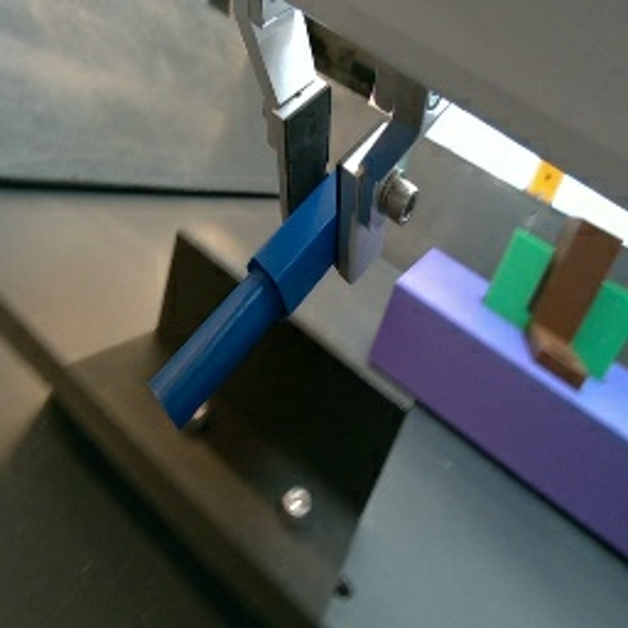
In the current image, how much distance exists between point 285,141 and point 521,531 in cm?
20.5

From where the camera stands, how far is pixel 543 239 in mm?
502

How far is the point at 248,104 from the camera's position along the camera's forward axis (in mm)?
553

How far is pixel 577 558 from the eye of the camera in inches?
8.57

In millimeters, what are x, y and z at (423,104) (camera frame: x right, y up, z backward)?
(31, 42, -101)

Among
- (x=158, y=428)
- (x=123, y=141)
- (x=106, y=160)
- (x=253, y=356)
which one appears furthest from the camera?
(x=123, y=141)

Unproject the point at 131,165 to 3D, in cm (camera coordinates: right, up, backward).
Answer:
(-15.5, 9.8, -33.5)

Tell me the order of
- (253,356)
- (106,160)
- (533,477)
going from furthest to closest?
(106,160) → (533,477) → (253,356)

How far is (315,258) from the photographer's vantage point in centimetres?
13.7

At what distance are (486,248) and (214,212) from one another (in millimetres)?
364

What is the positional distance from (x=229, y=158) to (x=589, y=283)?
386 mm

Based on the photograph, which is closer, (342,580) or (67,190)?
(342,580)

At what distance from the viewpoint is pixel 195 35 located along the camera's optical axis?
472 millimetres

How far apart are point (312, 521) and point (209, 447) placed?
46mm

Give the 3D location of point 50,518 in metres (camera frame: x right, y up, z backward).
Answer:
(-0.077, -0.046, -0.114)

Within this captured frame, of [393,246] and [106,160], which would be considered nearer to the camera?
[106,160]

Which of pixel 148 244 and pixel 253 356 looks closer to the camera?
pixel 253 356

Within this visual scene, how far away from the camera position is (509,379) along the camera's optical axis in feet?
0.803

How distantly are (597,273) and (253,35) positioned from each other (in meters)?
0.296

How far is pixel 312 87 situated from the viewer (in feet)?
0.438

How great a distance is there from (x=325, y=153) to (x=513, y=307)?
0.250 metres

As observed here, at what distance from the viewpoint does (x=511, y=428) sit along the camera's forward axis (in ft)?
0.814

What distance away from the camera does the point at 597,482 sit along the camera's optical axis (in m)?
0.232
